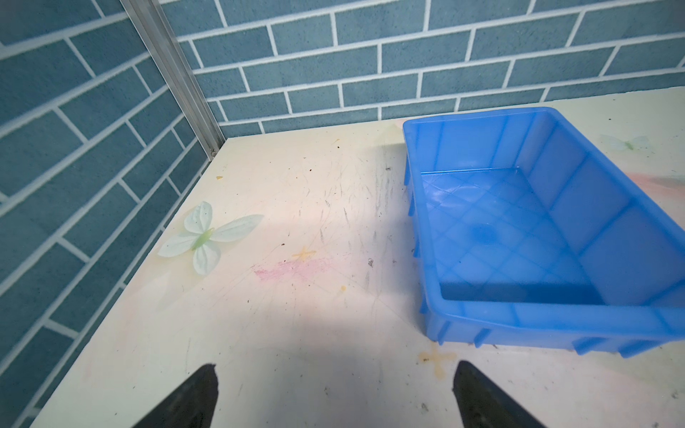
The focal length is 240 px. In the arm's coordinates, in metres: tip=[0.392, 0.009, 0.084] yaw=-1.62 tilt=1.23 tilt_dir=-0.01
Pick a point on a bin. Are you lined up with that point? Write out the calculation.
Bin: at (519, 229)
Spot straight below the gripper: (355, 395)
Error right in the picture ≈ 0.154 m
Error up in the picture ≈ 0.111 m
Picture right, in the arm's axes = (cos(yaw), sin(yaw)) = (cos(-1.62), sin(-1.62)) = (-0.049, -0.999)
Picture up, in the arm's axes = (-sin(yaw), cos(yaw)) = (0.999, -0.049)
Move = error right * picture right + error up * picture up = 0.154 * (-0.049, -0.999) + 0.111 * (0.999, -0.049) = (0.103, -0.159) m
New position = tip + move = (0.392, 0.009) + (0.103, -0.159) = (0.495, -0.150) m
Distance to move = sqrt(0.103^2 + (-0.159)^2) = 0.189 m
Lined up (within 0.02 m)? 0.189 >= 0.02, so no
